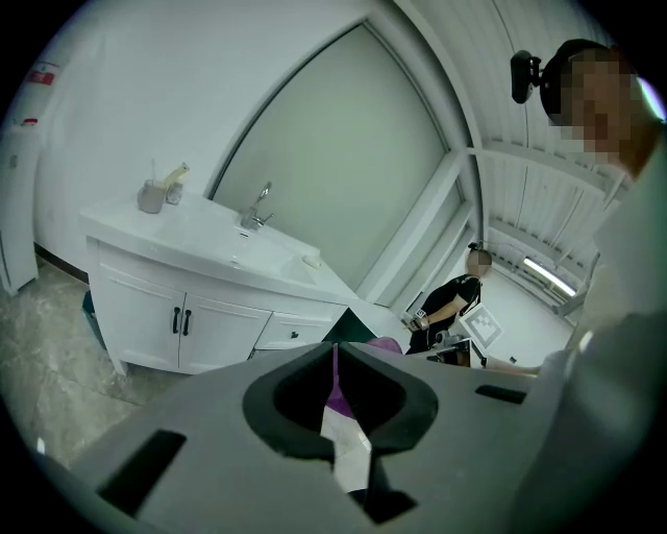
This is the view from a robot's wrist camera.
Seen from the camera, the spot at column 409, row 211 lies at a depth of 154.3 cm.
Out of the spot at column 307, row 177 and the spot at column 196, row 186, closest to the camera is the spot at column 196, row 186.
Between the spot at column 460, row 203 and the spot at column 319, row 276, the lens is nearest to the spot at column 319, row 276.
